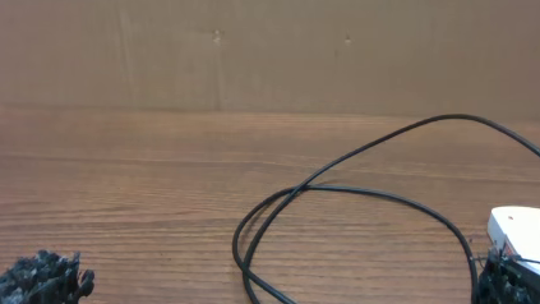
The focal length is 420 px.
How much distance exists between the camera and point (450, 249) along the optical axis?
1.216 feet

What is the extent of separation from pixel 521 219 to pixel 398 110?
0.973 feet

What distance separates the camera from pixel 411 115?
61.8 centimetres

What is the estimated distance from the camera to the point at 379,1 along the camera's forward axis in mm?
550

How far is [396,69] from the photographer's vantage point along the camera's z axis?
0.590 metres

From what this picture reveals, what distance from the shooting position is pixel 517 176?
0.466 meters

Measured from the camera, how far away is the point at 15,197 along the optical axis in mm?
466

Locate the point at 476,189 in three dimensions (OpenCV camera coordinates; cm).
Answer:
(22.5, 4.0, 44.6)

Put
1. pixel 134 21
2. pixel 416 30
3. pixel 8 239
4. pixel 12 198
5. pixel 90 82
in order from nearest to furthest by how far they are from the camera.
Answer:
pixel 8 239 → pixel 12 198 → pixel 416 30 → pixel 134 21 → pixel 90 82

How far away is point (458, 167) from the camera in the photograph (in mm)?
486

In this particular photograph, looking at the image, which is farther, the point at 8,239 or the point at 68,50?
the point at 68,50

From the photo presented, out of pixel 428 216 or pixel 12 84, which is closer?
pixel 428 216

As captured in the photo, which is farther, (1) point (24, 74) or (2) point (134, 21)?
(1) point (24, 74)

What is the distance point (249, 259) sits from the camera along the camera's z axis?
366 millimetres

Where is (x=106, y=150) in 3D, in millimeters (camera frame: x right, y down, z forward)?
(-216, -3, 555)

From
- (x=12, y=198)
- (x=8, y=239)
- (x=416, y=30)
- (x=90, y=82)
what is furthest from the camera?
(x=90, y=82)

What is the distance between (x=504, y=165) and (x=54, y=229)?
50.1 centimetres

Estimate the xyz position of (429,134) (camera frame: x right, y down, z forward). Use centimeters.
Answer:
(22.0, -2.4, 56.4)

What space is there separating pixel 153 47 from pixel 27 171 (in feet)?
0.814

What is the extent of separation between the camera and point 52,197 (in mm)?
463

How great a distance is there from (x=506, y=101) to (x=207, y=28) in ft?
1.475

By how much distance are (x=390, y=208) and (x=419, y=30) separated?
277 mm

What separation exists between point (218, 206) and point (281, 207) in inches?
2.59
